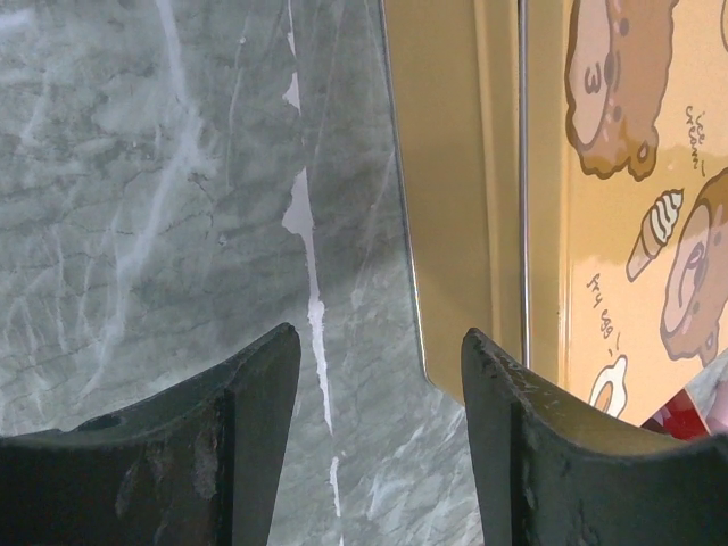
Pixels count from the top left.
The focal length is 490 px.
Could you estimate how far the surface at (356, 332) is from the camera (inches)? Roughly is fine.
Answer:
7in.
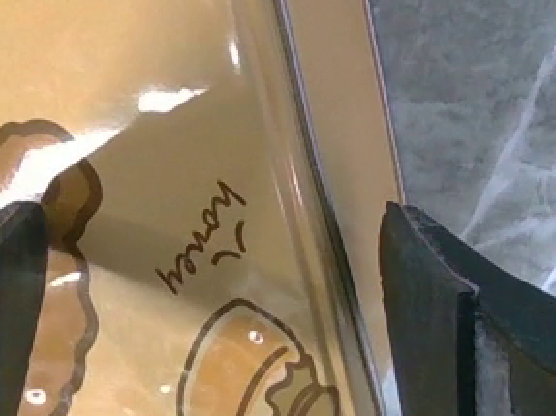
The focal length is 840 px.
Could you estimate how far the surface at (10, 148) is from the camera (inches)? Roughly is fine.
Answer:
6in.
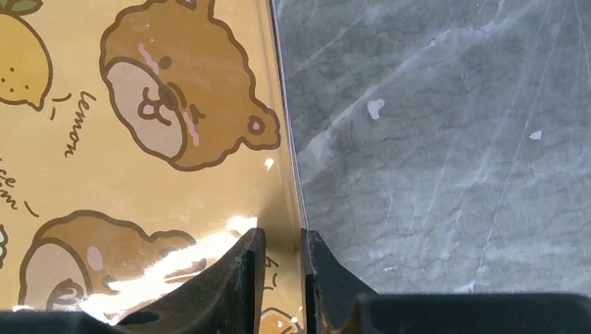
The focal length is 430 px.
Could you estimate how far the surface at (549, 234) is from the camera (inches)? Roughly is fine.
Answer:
8in.
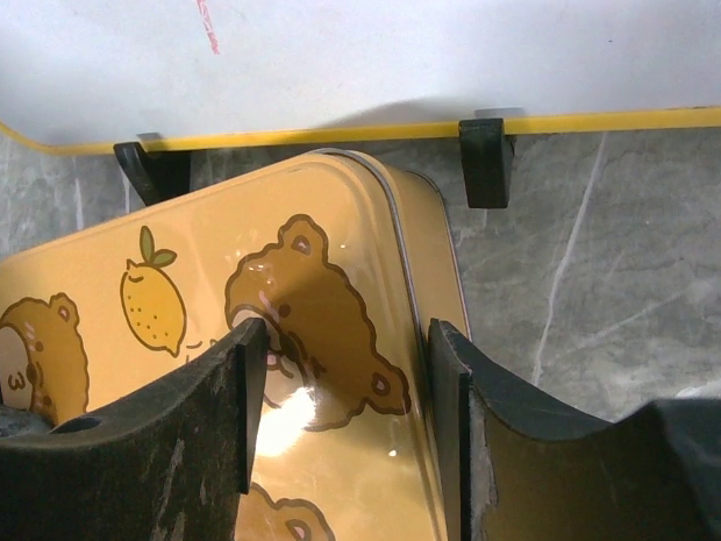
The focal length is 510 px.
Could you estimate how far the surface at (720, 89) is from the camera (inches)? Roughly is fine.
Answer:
5in.
